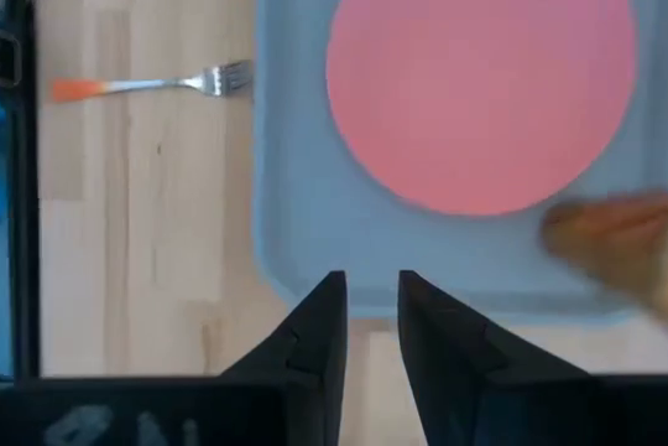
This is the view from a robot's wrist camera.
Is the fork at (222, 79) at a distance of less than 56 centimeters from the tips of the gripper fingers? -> yes
